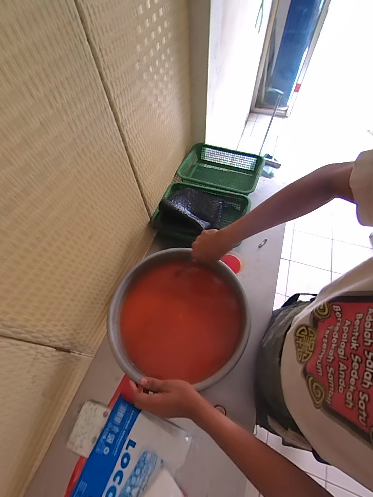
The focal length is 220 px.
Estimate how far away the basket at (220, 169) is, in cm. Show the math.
Endpoints: (183, 159), (260, 176)
Real size ≈ 37.1 cm
Size in pixels = sqrt((260 - 183)^2 + (176 - 159)^2) = 79 px
Depth = focal length * real size / size in pixels = 220 * 37.1 / 79 = 103.3 cm
